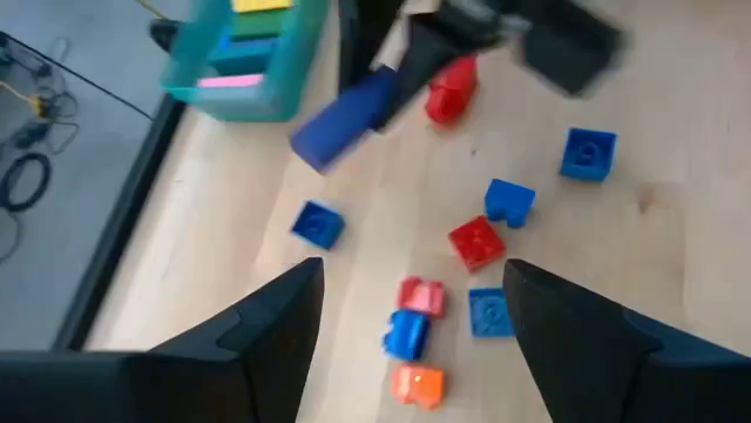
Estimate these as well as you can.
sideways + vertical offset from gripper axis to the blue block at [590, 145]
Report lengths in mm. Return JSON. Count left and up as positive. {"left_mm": -145, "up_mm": 9}
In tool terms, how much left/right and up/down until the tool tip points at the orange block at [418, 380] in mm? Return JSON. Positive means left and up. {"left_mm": -16, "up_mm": -131}
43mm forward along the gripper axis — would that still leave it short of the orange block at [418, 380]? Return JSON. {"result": true}
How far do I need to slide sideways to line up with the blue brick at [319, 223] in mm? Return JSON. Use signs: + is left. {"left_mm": 60}
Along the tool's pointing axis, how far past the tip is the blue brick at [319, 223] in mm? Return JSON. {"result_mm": 201}
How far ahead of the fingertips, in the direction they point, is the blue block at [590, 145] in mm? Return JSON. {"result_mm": 183}
